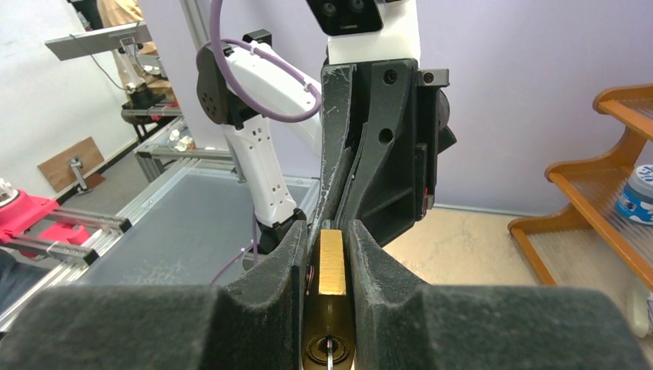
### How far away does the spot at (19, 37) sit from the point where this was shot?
2.14 meters

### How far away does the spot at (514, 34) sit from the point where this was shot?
0.59 meters

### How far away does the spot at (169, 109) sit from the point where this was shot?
1.57 meters

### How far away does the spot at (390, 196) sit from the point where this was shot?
0.20 meters

